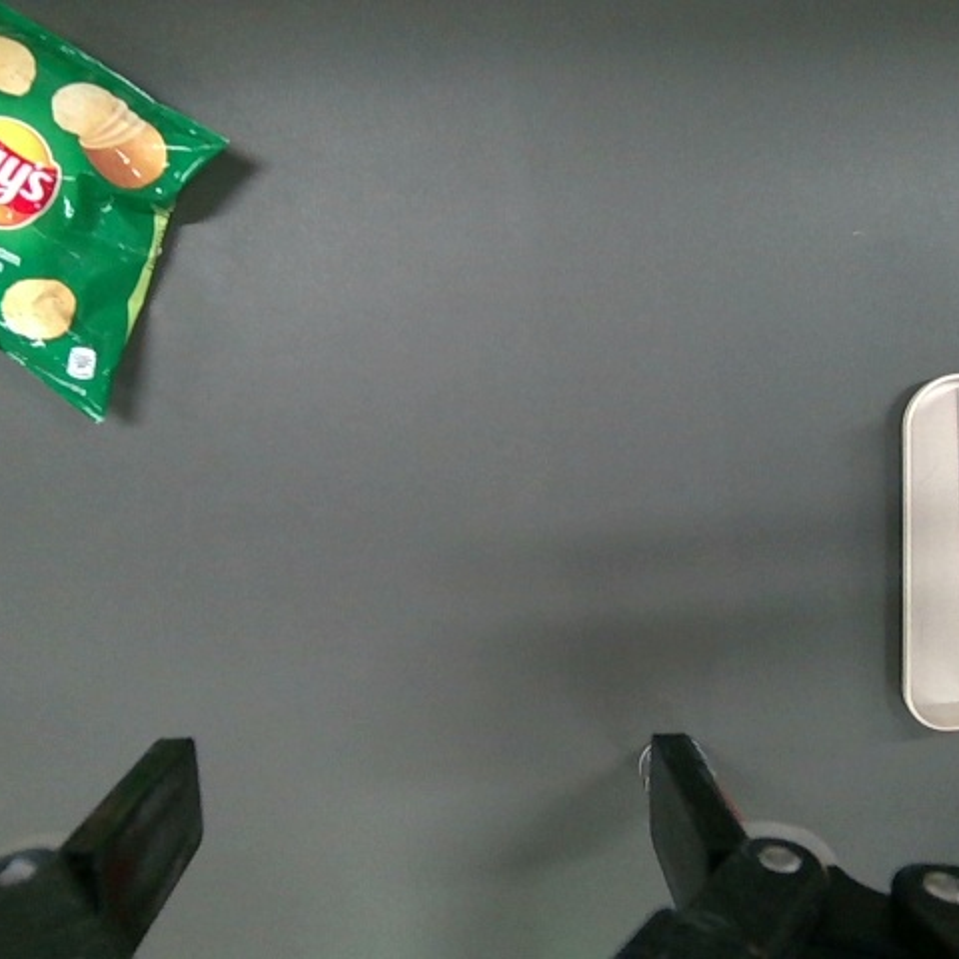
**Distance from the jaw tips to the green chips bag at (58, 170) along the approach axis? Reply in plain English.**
The green chips bag at (58, 170) lies ahead of the gripper tips, along the gripper axis, by 327 millimetres.

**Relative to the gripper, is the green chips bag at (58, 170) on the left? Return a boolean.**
true

